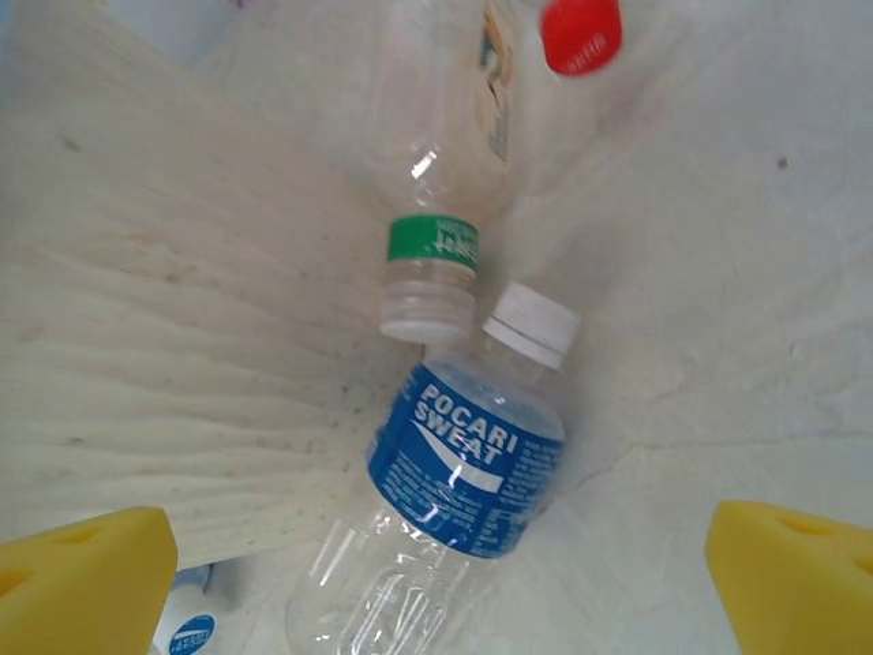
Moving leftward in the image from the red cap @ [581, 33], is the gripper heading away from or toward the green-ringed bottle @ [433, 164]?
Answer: toward
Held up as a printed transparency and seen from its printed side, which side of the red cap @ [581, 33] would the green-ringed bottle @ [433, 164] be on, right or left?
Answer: left
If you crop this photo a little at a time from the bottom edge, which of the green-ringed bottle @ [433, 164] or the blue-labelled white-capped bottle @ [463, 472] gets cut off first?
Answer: the blue-labelled white-capped bottle
